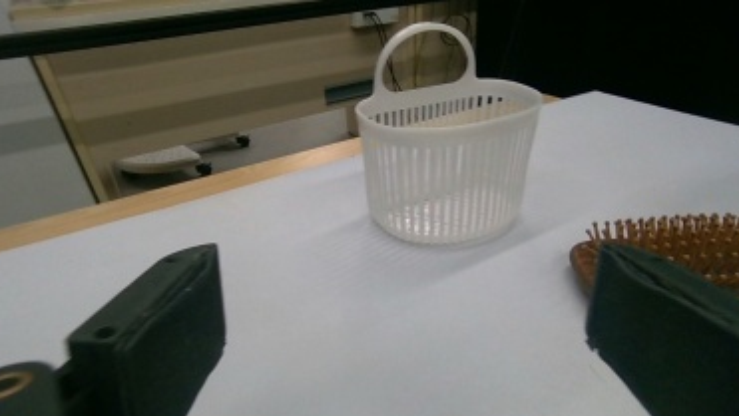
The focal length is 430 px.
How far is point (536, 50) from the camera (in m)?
1.393
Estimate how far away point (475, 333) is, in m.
0.251
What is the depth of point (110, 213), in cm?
44.2
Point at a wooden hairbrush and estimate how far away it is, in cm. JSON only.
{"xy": [726, 245], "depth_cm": 24.3}
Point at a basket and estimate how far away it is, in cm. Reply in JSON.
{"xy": [447, 134], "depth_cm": 26.8}
